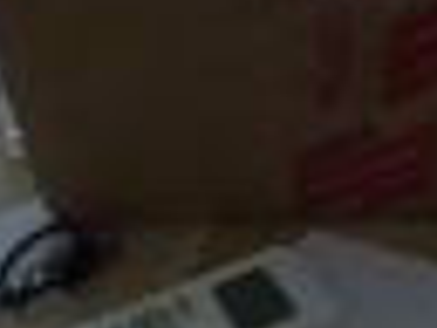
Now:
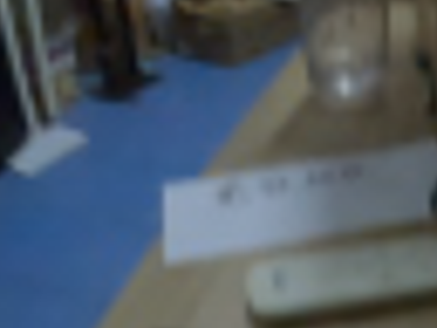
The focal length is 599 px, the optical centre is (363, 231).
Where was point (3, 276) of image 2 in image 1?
out of view
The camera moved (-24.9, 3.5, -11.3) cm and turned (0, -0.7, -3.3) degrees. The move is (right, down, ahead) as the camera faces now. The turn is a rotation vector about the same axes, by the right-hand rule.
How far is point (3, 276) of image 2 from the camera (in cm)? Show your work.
Match in image 1: out of view, so can't triangulate
Depth ~ 140.7 cm
